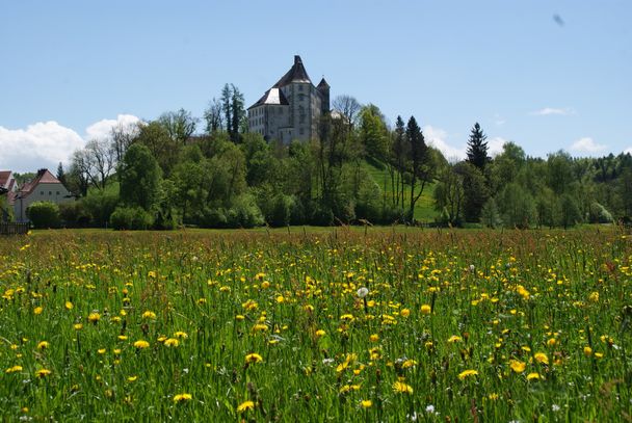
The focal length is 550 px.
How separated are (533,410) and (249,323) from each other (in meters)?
3.11

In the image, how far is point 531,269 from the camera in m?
7.96

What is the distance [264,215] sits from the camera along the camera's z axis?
67188 millimetres

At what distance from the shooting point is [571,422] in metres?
3.00

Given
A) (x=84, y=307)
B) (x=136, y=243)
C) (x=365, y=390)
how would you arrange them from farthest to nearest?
(x=136, y=243)
(x=84, y=307)
(x=365, y=390)

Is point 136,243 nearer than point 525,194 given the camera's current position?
Yes

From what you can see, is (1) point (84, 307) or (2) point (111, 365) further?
(1) point (84, 307)

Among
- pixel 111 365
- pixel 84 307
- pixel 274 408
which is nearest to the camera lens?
pixel 274 408

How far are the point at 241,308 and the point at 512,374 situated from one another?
10.9 ft

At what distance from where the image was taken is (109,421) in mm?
3375

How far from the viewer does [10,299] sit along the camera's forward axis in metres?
6.80

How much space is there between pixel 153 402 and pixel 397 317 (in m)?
2.38

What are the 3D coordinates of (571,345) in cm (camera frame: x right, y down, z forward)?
(210, 110, 455)

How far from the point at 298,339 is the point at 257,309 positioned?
122 centimetres

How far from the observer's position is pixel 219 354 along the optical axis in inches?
176

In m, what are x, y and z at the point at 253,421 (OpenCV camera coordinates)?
(-0.32, 1.07, 2.83)

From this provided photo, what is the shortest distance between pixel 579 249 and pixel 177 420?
8.80 metres

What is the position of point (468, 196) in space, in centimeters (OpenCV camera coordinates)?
(2092, -200, 7594)

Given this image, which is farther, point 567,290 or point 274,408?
point 567,290

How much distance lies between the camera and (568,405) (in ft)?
9.52

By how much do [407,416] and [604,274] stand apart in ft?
17.3

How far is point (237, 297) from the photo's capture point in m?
6.42

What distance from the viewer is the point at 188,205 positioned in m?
68.4
